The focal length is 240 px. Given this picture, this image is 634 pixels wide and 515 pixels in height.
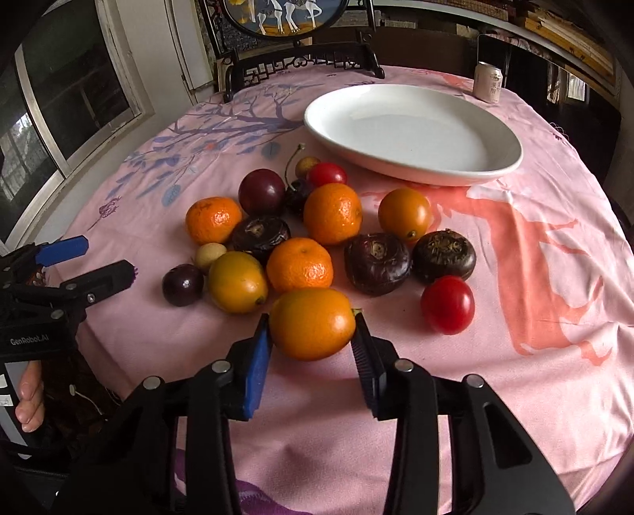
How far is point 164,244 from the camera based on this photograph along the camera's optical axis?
19.3 cm

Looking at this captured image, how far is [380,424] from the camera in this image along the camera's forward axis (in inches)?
3.57

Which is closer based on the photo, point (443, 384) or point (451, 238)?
point (443, 384)

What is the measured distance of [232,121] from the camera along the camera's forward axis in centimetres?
36.3

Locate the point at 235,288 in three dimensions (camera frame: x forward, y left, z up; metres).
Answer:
(0.127, 0.042, -0.016)

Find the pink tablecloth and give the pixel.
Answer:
(535, 357)

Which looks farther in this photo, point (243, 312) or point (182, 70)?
point (182, 70)

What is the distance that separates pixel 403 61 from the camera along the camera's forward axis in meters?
0.823

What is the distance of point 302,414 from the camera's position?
10.0cm

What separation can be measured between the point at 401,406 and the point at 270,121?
1.211 ft

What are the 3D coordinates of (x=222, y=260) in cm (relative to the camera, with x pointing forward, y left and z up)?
(13.4, 5.3, -0.1)

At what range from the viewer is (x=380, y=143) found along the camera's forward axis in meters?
0.231

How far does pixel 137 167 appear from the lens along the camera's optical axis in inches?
13.19

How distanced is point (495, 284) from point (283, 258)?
0.139m

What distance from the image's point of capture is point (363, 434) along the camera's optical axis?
88 mm

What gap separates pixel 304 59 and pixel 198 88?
113.3 centimetres

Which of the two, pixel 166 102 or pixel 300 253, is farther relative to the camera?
pixel 166 102

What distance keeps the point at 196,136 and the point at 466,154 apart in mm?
409
